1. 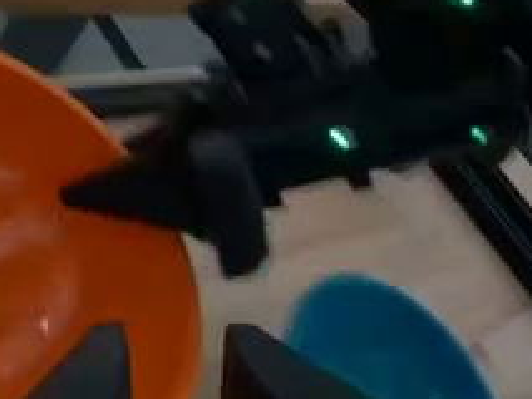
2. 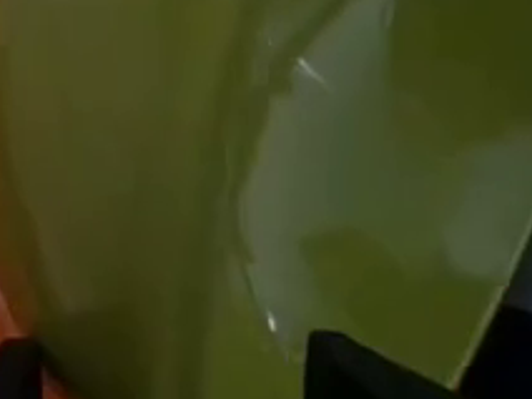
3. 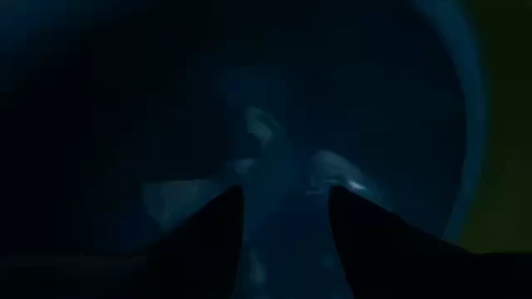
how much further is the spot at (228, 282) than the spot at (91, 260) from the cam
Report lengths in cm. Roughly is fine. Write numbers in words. Four centimetres.
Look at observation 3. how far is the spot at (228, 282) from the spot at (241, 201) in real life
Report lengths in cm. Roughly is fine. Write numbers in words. Three centimetres.
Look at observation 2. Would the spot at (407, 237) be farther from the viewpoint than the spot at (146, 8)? Yep.
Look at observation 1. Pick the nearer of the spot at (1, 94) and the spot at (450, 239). The spot at (1, 94).
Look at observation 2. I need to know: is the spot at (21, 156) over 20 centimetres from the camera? Nope.
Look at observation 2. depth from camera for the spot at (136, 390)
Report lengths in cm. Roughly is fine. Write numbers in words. Ten centimetres.
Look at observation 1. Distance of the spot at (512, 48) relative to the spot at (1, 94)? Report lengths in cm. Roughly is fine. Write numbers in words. Twenty-three centimetres.
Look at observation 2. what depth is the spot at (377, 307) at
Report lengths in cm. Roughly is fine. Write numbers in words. Twenty centimetres.
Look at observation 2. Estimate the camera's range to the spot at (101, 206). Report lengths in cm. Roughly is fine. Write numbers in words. Nine centimetres.
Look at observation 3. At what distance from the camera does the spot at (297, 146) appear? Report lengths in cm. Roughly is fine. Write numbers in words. Ten centimetres.
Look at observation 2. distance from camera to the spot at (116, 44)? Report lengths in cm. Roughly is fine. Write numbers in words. Nine centimetres.
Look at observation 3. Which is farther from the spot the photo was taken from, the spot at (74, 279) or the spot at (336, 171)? The spot at (336, 171).
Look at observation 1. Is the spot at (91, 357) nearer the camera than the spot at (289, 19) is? Yep.
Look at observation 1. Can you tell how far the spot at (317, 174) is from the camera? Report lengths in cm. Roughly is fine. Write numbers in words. Thirty-eight centimetres.
